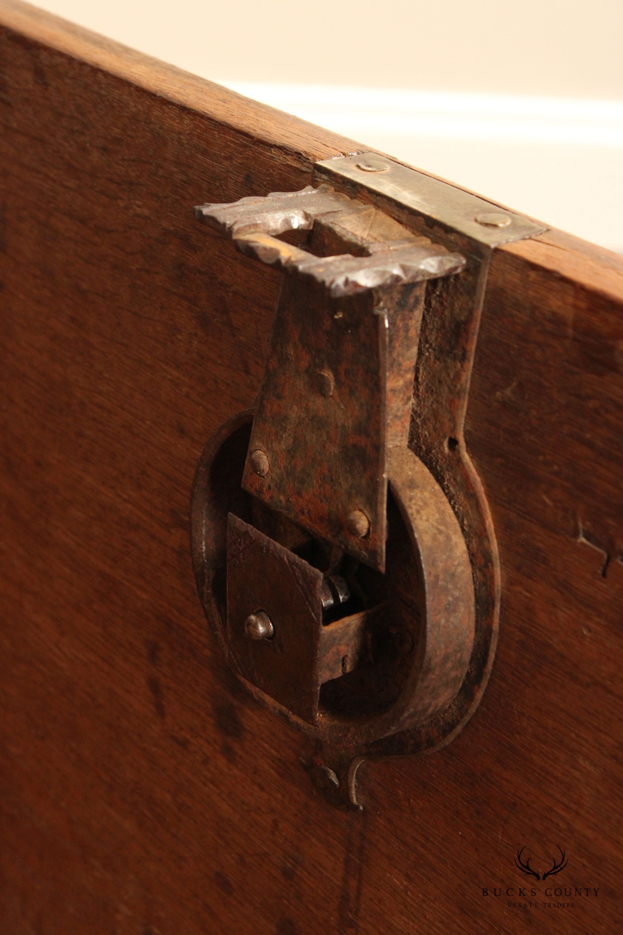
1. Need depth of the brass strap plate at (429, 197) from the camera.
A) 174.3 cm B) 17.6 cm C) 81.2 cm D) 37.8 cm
D
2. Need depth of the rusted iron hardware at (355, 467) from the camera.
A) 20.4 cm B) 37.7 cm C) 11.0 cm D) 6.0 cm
B
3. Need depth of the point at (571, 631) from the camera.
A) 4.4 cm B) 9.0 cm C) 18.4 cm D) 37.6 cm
D
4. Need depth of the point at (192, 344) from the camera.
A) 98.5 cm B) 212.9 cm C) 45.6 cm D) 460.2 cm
C
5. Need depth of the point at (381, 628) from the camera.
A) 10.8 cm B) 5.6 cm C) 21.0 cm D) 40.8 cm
D
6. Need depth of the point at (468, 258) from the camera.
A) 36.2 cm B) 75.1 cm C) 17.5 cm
A
